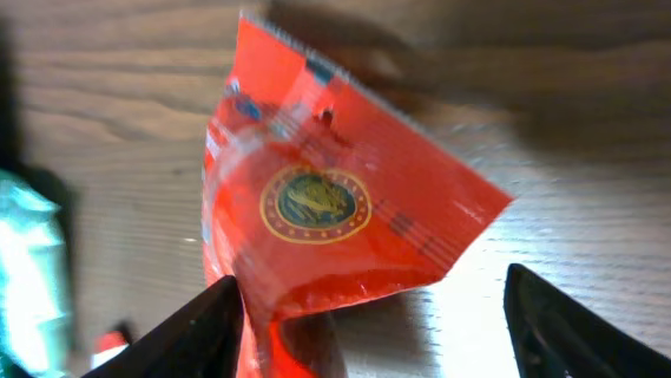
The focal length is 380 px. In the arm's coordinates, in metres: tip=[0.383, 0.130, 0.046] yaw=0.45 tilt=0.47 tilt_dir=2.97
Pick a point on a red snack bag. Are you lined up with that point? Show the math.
Red snack bag: pixel (348, 212)
Spot straight below the gripper: (422, 234)
Offset right in the picture ≈ -0.006 m
Offset up in the picture ≈ 0.022 m
Picture right, in the arm's axes = (cos(yaw), sin(yaw)) = (cos(0.45), sin(0.45)) = (0.900, 0.435)
Picture up, in the arm's axes = (-sin(yaw), cos(yaw)) = (-0.435, 0.900)
Move = offset right × picture right + offset up × picture up = -0.006 × (0.900, 0.435) + 0.022 × (-0.435, 0.900) = (-0.015, 0.017) m
Target = tip + move = (0.383, 0.130) + (-0.015, 0.017) = (0.368, 0.147) m
Distance to move = √((-0.015)² + 0.017²) = 0.023 m
Lined up (within 0.02 m)? 0.023 ≥ 0.02, so no
